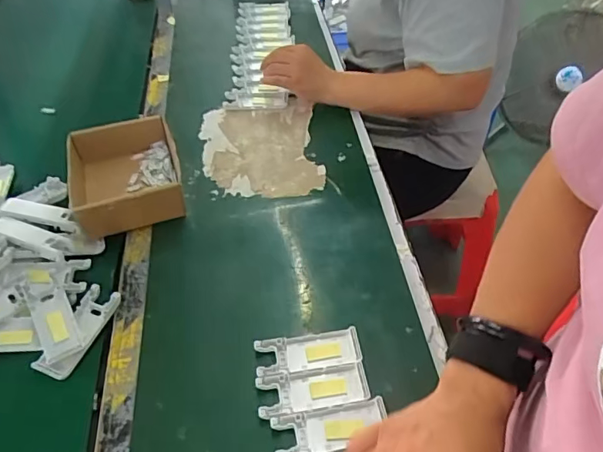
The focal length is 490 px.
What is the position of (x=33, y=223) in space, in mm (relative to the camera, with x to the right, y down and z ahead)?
(-338, -3, 619)

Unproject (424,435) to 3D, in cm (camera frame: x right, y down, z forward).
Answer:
(8.8, 15.0, 35.0)

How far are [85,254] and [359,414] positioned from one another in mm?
391

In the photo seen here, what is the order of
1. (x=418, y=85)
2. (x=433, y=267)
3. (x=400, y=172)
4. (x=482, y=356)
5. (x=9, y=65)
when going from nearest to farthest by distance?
(x=482, y=356) → (x=418, y=85) → (x=400, y=172) → (x=433, y=267) → (x=9, y=65)

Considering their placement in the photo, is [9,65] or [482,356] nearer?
[482,356]

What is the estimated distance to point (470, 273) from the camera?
1.127 meters

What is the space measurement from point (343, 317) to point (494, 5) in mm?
495

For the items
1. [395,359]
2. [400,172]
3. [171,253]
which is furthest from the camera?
[400,172]

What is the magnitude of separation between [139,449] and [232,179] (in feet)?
1.238

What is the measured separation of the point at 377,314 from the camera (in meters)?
0.531

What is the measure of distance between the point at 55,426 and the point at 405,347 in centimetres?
40.1

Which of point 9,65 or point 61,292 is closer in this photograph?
point 61,292

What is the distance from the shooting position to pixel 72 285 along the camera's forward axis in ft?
1.874

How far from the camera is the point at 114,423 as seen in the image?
47.0 cm

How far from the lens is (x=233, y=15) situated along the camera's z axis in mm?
1090

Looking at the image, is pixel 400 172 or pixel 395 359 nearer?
pixel 395 359

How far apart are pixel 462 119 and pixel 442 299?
56.3 cm

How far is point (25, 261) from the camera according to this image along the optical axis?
23.15 inches

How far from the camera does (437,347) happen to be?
0.509 meters

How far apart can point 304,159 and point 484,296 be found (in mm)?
406

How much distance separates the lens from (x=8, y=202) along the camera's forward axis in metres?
0.652

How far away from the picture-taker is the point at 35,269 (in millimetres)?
595

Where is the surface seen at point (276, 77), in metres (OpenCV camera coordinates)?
(-0.040, -0.239, 0.789)
